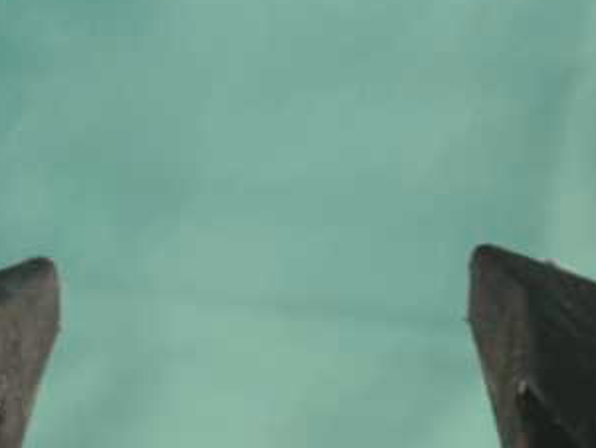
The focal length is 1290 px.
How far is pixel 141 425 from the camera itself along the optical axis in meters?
0.435

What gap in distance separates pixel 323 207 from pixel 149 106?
6.3cm

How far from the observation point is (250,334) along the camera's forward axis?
1.387ft

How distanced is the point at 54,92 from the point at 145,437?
123mm

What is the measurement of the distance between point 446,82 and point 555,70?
3.3 centimetres

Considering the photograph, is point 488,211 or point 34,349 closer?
point 34,349

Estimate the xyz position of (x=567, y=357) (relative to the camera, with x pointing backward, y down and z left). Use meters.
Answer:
(-0.124, 0.013, -0.026)

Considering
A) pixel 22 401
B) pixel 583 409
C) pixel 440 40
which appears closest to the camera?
pixel 583 409

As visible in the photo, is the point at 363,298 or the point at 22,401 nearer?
the point at 22,401

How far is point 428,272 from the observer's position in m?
0.415

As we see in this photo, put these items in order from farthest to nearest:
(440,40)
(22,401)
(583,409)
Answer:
(440,40), (22,401), (583,409)

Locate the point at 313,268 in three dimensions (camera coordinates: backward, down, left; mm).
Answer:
(-415, 14, -5)

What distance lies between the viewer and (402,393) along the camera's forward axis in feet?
1.416

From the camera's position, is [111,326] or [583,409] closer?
[583,409]

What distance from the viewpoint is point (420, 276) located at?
0.416 meters

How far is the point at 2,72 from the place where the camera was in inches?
15.32

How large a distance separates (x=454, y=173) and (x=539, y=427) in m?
0.270

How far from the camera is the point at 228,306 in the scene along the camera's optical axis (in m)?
0.419

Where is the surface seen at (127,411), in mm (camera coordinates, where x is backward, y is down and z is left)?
(-433, 63, 58)

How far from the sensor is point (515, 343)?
0.142 metres

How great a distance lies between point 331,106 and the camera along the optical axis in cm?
39.5

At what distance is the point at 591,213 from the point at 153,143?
0.139 metres

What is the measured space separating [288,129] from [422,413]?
0.110 m
